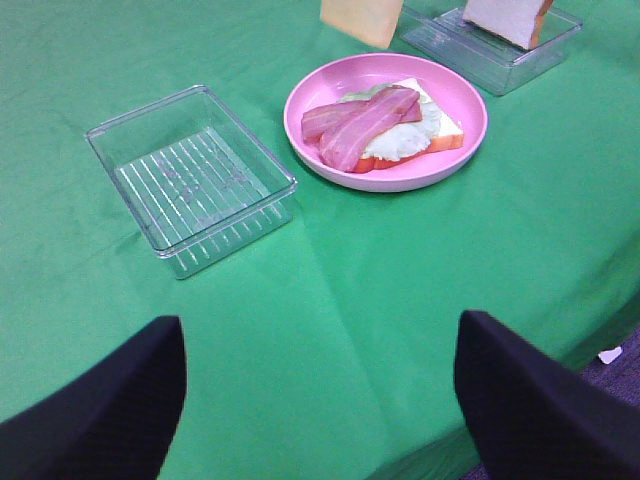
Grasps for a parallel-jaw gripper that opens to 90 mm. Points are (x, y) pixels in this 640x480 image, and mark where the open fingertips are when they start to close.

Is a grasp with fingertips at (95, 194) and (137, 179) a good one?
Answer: Yes

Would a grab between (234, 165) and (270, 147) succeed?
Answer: Yes

